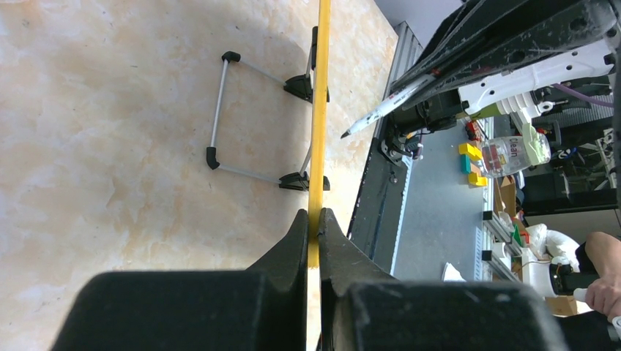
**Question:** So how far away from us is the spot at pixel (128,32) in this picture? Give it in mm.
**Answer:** 323

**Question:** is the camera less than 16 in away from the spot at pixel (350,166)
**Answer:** Nope.

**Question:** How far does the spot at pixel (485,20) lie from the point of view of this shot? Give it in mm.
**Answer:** 198

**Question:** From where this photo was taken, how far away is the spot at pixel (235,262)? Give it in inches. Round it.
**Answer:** 14

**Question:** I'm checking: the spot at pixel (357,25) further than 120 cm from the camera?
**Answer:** Nope.

